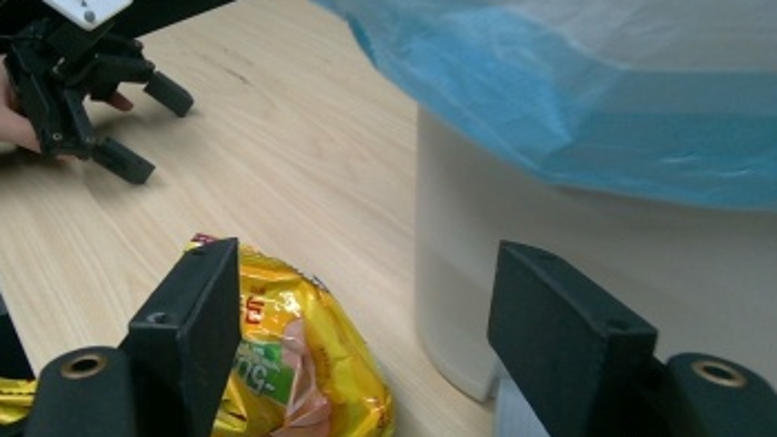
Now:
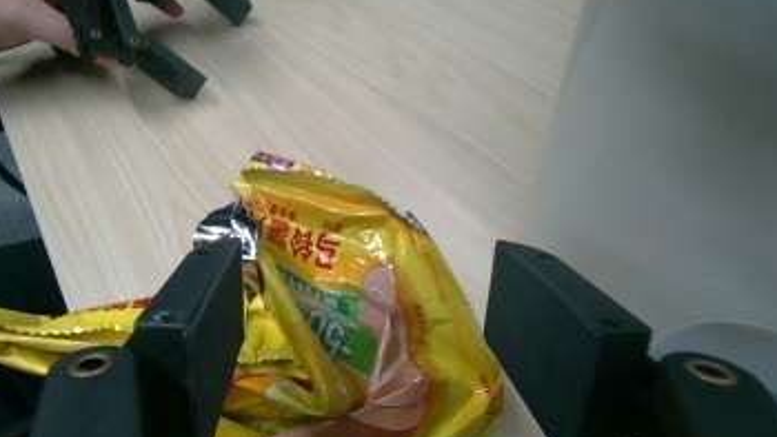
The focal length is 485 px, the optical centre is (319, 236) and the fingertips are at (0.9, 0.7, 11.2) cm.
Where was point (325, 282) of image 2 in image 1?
[253, 335]
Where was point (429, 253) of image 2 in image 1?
[331, 307]
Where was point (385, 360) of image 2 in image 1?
[297, 391]
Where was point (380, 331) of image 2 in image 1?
[295, 369]
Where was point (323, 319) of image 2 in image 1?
[249, 364]
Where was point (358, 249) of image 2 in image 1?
[279, 307]
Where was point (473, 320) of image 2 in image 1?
[370, 355]
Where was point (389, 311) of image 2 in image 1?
[300, 353]
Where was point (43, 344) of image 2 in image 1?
[23, 402]
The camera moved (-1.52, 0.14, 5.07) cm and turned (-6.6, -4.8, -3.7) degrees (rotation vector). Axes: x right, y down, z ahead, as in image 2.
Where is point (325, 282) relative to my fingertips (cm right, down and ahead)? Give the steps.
Match in image 1: (253, 335)
Lens distortion: small
With the camera's turn undone = (253, 335) rotated by (6.6, 4.8, 3.7) degrees = (290, 274)
Parallax in x = 290 − 325 = -35 px
Pixels from centre = 290 − 319 = -29 px
Depth = (focal length × move right − pixels from centre × move ahead) ÷ parallax = (485 × (-1.52) − (-29) × 5.07) ÷ (-35) = (-737.2 − (-147.03)) ÷ (-35) = -590.17 ÷ (-35) = 16.9 cm
Right of the camera = (x − centre x) × depth ÷ focal length = (325 − 319) × 16.9 ÷ 485 = 0.2 cm
Down from the camera = (y − centre y) × depth ÷ focal length = (282 − 236) × 16.9 ÷ 485 = 1.6 cm
Offset = (right, down, depth) − fingertips = (0.2, 1.6, 16.9) − (0.9, 0.7, 11.2) = (-0.7, 0.9, 5.7) cm
Between the fingers? no
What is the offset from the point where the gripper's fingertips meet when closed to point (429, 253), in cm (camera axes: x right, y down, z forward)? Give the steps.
Match in image 1: (331, 307)
Lens distortion: small
With the camera's turn undone = (331, 307) rotated by (6.6, 4.8, 3.7) degrees = (369, 253)
Parallax in x = 369 − 429 = -60 px
Pixels from centre = 369 − 319 = 50 px
Depth = (focal length × move right − pixels from centre × move ahead) ÷ parallax = (485 × (-1.52) − 50 × 5.07) ÷ (-60) = (-737.2 − 253.5) ÷ (-60) = -990.7 ÷ (-60) = 16.5 cm
Right of the camera = (x − centre x) × depth ÷ focal length = (429 − 319) × 16.5 ÷ 485 = 3.7 cm
Down from the camera = (y − centre y) × depth ÷ focal length = (253 − 236) × 16.5 ÷ 485 = 0.6 cm
Offset = (right, down, depth) − fingertips = (3.7, 0.6, 16.5) − (0.9, 0.7, 11.2) = (2.8, -0.1, 5.3) cm
Between the fingers? no
